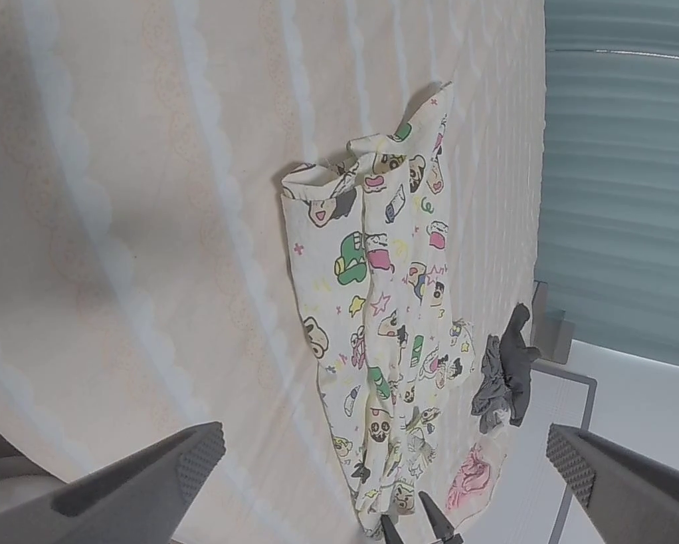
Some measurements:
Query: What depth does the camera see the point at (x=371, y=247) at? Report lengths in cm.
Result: The point at (x=371, y=247) sits about 28.8 cm away.
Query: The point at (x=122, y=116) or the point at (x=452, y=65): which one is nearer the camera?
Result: Going with the point at (x=122, y=116).
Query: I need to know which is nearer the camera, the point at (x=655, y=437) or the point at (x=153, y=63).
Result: I'd say the point at (x=153, y=63).
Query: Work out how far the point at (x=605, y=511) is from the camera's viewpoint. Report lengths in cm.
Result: It's about 5.6 cm away.
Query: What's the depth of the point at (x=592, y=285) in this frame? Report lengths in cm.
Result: The depth is 158.2 cm.
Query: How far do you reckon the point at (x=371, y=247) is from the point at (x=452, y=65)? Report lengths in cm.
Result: Around 30.8 cm.
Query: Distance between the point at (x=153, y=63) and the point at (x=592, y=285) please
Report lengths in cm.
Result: The distance is about 206.7 cm.
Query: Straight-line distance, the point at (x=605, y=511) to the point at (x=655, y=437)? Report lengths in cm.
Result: I get 212.0 cm.
